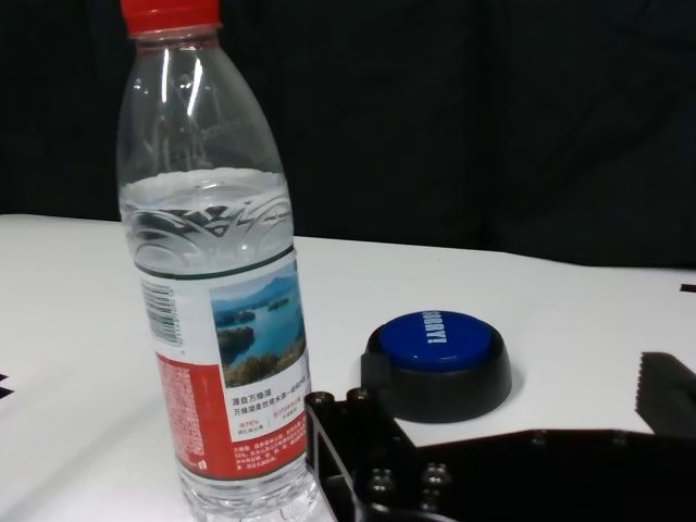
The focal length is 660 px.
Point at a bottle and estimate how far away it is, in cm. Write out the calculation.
Position in the image: (203, 200)
Edge pixels: (138, 268), (293, 251)
Size in the image = sqrt((293 - 138)^2 + (268 - 251)^2) = 156 px
Physical size: about 5.7 cm
Depth = focal length * physical size / size in the image = 660 * 5.7 / 156 = 24.1 cm
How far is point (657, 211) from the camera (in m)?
0.525
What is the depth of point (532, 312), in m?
0.484
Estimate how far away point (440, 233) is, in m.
0.635
